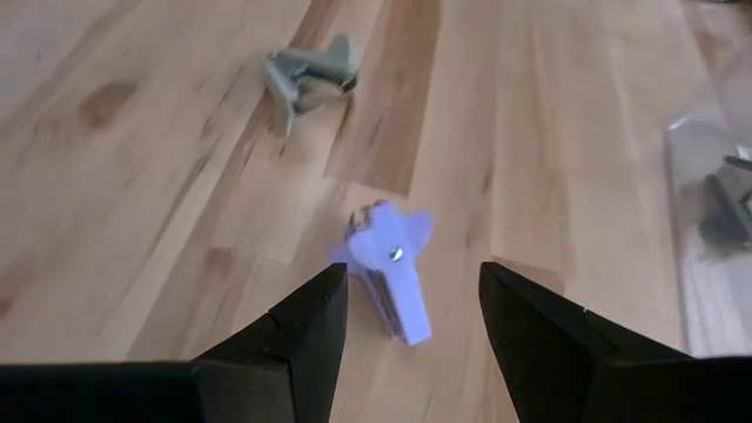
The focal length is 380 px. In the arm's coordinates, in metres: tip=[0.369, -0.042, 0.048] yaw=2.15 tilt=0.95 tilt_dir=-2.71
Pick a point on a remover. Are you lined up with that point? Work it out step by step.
Remover: at (390, 264)
Spot straight below the gripper: (393, 313)
Offset right in the image ≈ -0.003 m
Offset up in the image ≈ 0.013 m
Image right, in the arm's axes = (cos(yaw), sin(yaw)) = (cos(2.15), sin(2.15)) = (-0.547, 0.837)
Image up, in the arm's axes = (-sin(yaw), cos(yaw)) = (-0.837, -0.547)
Move = offset right * image right + offset up * image up = -0.003 * (-0.547, 0.837) + 0.013 * (-0.837, -0.547) = (-0.009, -0.010) m
Goal = tip + move = (0.369, -0.042) + (-0.009, -0.010) = (0.360, -0.052) m
Distance to move = sqrt((-0.009)^2 + (-0.010)^2) = 0.013 m
Lined up (within 0.02 m)? 0.013 < 0.02, so yes
